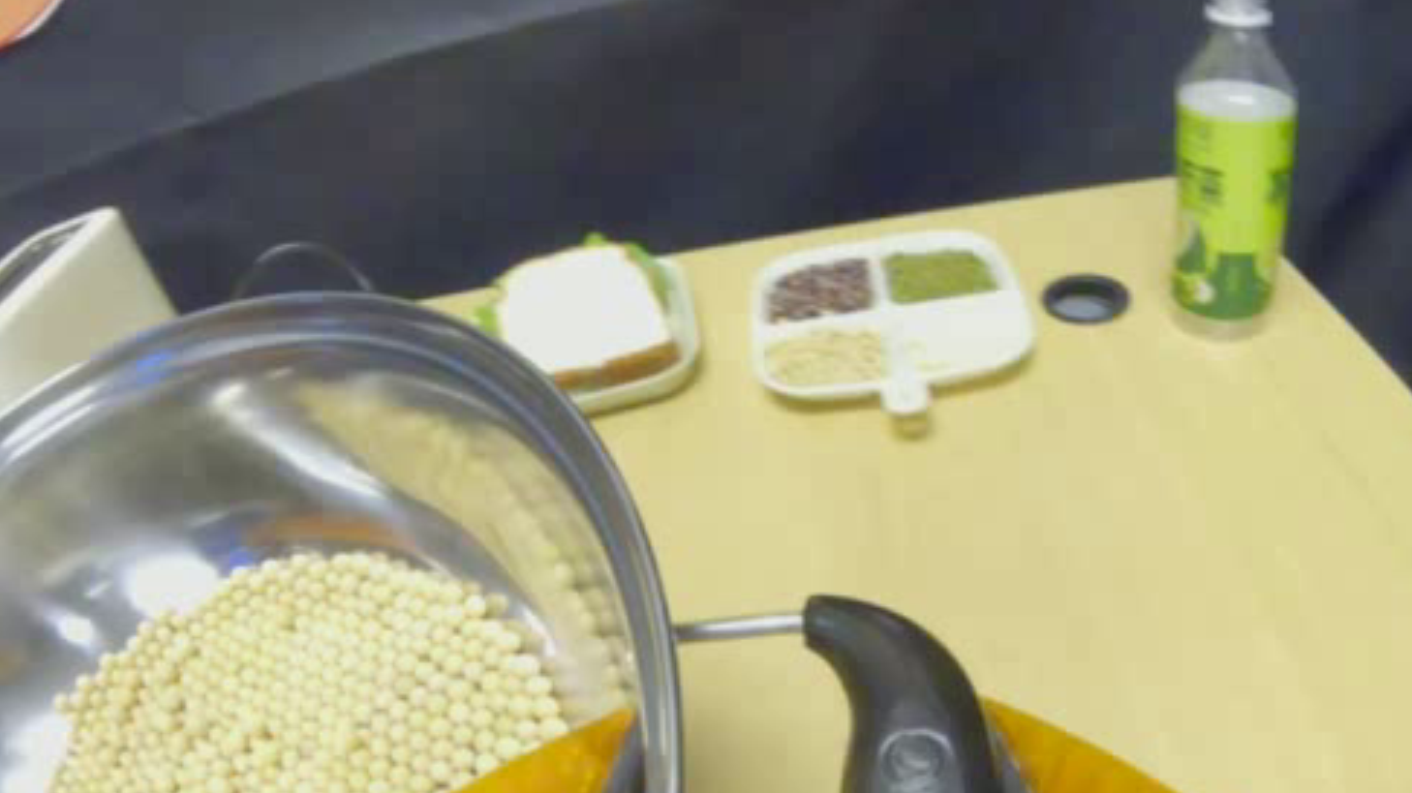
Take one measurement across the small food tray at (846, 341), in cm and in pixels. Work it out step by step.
Physical size ≈ 16.7 cm
Edges: (750, 348), (1026, 304)
Apparent size = sqrt((1026 - 750)^2 + (348 - 304)^2) = 279 px
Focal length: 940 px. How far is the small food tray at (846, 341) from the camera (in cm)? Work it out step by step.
Depth = focal length * physical size / apparent size = 940 * 16.7 / 279 = 56.3 cm
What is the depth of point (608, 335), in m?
0.557
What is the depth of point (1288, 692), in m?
0.302
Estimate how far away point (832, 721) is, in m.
0.339
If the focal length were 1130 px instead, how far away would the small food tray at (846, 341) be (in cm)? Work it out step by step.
Depth = focal length * physical size / apparent size = 1130 * 16.7 / 279 = 67.6 cm
